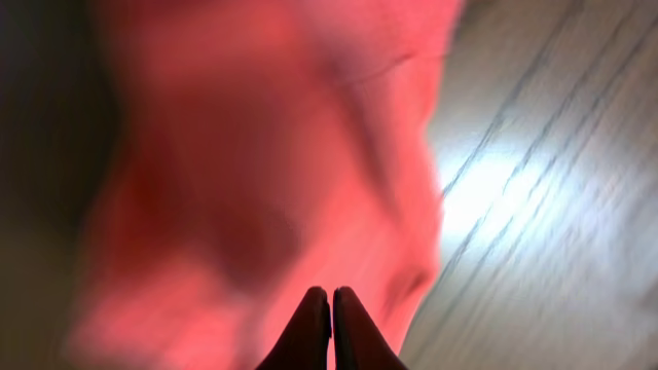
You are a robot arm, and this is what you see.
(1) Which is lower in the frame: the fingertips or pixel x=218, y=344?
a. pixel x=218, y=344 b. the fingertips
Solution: a
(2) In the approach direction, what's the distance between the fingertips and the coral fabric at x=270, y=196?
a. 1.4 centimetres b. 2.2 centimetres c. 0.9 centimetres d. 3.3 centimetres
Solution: d
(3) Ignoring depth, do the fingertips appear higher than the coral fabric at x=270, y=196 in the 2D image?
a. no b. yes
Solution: a
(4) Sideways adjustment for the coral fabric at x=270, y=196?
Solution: 2.0 centimetres to the left
